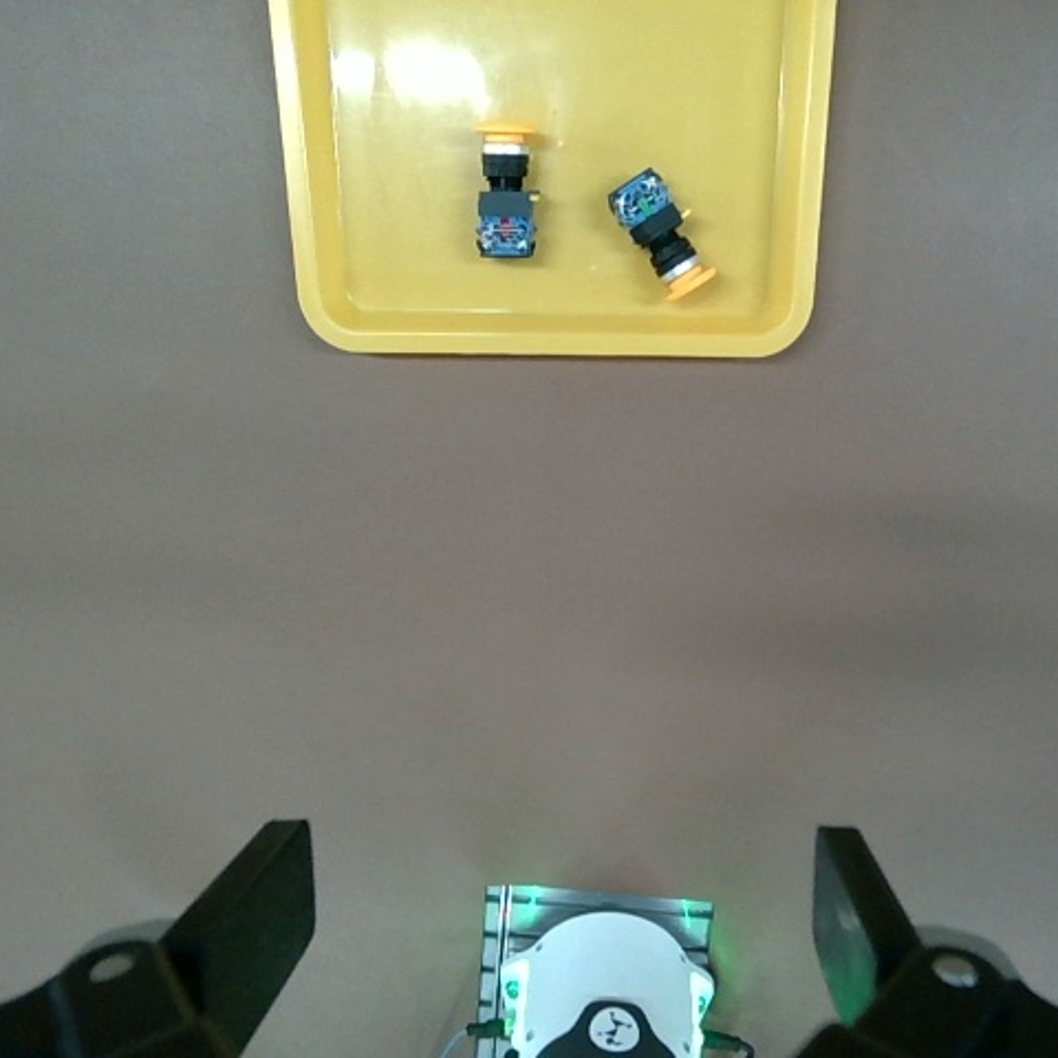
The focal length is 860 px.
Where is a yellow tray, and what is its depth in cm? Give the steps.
Pixel: (560, 331)
Edges: (287, 179), (823, 179)
Size in pixels = 823 - 287 = 536 px
Physical size ~ 33.4 cm
Distance = focal length * physical size / size in pixels = 860 * 33.4 / 536 = 53.6 cm
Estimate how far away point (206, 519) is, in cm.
62.1
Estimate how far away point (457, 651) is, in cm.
65.4
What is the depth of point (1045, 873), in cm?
71.9
